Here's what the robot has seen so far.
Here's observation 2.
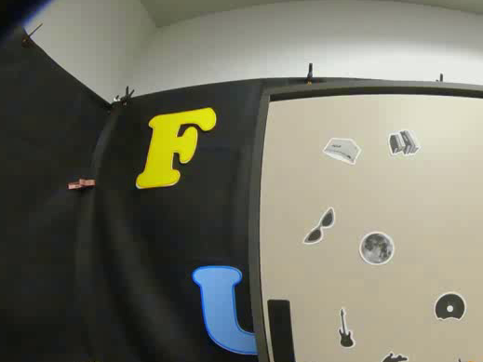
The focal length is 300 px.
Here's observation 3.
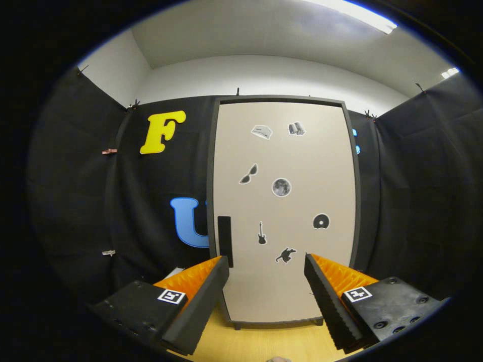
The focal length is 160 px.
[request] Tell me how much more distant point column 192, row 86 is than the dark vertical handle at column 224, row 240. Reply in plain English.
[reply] Point column 192, row 86 is farther by 68.5 centimetres.
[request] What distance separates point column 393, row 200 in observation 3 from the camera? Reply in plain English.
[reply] Around 71.6 centimetres.
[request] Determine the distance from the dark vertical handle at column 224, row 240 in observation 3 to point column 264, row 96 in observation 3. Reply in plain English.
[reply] I get 44.5 centimetres.
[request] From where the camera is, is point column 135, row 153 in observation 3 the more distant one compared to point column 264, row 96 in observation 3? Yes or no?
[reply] yes
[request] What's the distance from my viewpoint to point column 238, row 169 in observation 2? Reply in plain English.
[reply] Its depth is about 97.0 centimetres.
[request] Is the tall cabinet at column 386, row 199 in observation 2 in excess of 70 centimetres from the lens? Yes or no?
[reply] no
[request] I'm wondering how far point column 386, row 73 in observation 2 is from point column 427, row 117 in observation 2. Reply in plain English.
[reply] The distance is about 90.5 centimetres.
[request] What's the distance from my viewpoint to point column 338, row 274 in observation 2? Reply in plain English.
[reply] Its depth is about 35.7 centimetres.
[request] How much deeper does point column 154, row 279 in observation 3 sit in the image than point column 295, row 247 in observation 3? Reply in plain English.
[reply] Roughly 46.8 centimetres farther from the camera.
